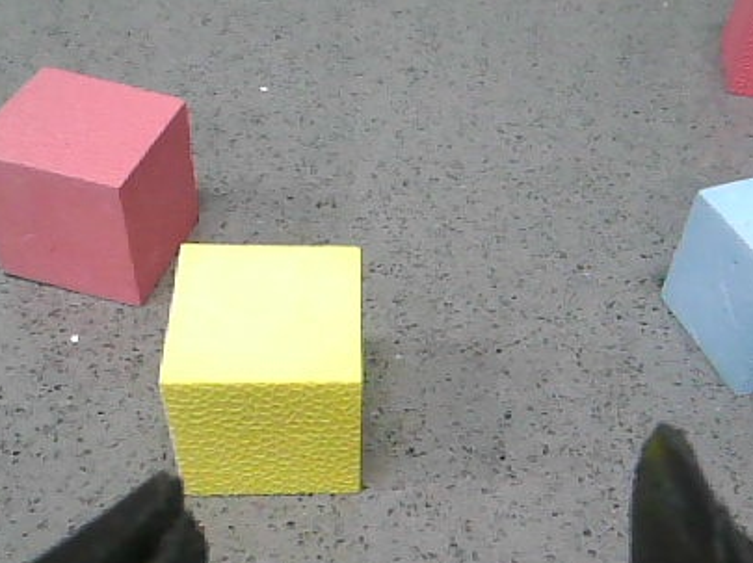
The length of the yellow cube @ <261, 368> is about 0.08 meters.
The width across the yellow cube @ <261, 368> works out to 0.06 meters.
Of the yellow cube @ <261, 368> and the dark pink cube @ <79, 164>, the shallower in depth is the yellow cube.
